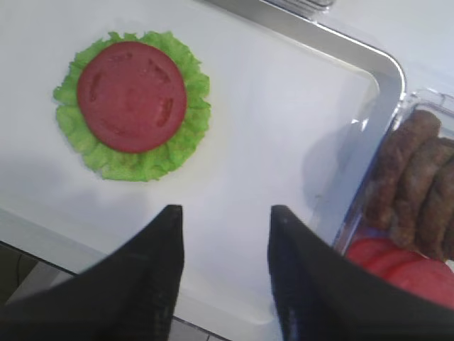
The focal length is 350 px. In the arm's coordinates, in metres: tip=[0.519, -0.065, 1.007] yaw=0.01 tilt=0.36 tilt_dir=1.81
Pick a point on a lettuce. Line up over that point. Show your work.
Lettuce: at (114, 165)
Spot straight below the gripper: (244, 192)
Error right in the picture ≈ -0.100 m
Error up in the picture ≈ 0.024 m
Picture right, in the arm's axes = (cos(yaw), sin(yaw)) = (cos(0.01), sin(0.01)) = (1.000, 0.010)
Picture up, in the arm's axes = (-sin(yaw), cos(yaw)) = (-0.010, 1.000)
Move = error right × picture right + error up × picture up = -0.100 × (1.000, 0.010) + 0.024 × (-0.010, 1.000) = (-0.100, 0.023) m
New position = tip + move = (0.519, -0.065) + (-0.100, 0.023) = (0.419, -0.042) m
Distance to move = √((-0.100)² + 0.023²) = 0.103 m
Already lined up (within 0.02 m)? 0.103 ≥ 0.02, so no
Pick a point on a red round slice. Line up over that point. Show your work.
Red round slice: at (131, 90)
Spot straight below the gripper: (244, 192)
Error right in the picture ≈ -0.085 m
Error up in the picture ≈ 0.081 m
Picture right, in the arm's axes = (cos(yaw), sin(yaw)) = (cos(0.01), sin(0.01)) = (1.000, 0.010)
Picture up, in the arm's axes = (-sin(yaw), cos(yaw)) = (-0.010, 1.000)
Move = error right × picture right + error up × picture up = -0.085 × (1.000, 0.010) + 0.081 × (-0.010, 1.000) = (-0.086, 0.080) m
New position = tip + move = (0.519, -0.065) + (-0.086, 0.080) = (0.433, 0.015) m
Distance to move = √((-0.086)² + 0.080²) = 0.117 m
Already lined up (within 0.02 m)? 0.117 ≥ 0.02, so no
